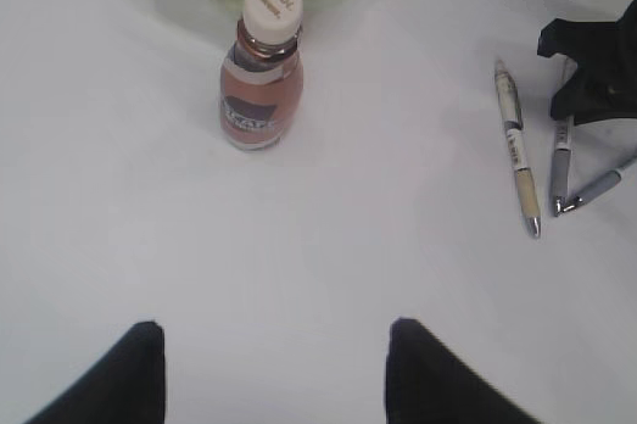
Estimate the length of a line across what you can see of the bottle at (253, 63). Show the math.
Physical span ≈ 5.1 cm
Edge pixels: (222, 63), (301, 63)
Apparent span = 301 − 222 = 79 px
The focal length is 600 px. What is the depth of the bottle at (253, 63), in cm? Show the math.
Distance = focal length × physical span / apparent span = 600 × 5.1 / 79 = 38.7 cm
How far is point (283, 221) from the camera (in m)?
0.461
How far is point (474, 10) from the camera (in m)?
0.515
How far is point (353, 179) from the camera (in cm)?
47.3
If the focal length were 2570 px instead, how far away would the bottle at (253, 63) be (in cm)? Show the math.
Distance = focal length × physical span / apparent span = 2570 × 5.1 / 79 = 165.9 cm
